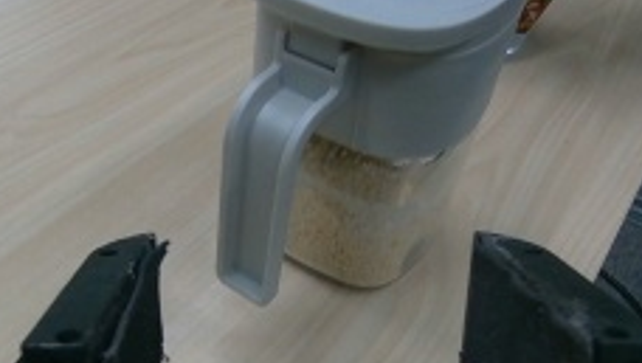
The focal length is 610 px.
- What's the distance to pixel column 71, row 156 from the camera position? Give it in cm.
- 27.5 centimetres
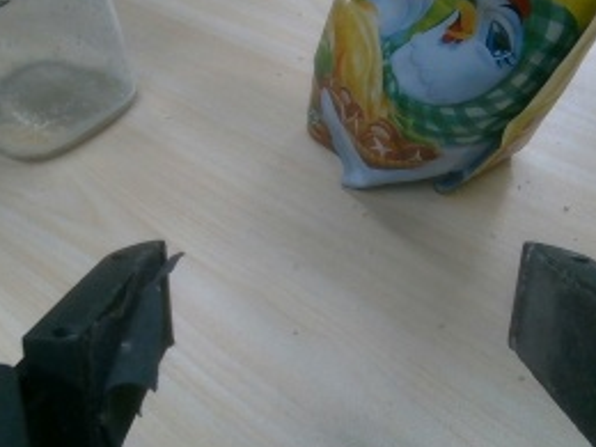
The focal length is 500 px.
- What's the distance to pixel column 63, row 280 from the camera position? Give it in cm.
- 17.7 centimetres
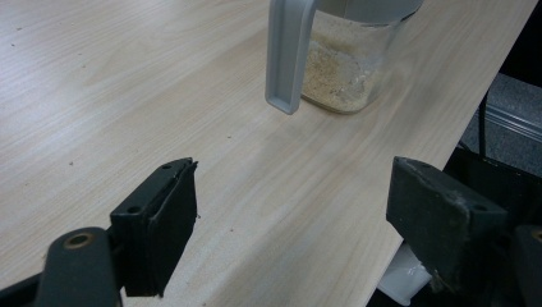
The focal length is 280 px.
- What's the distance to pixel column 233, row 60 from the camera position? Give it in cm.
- 23.8 centimetres
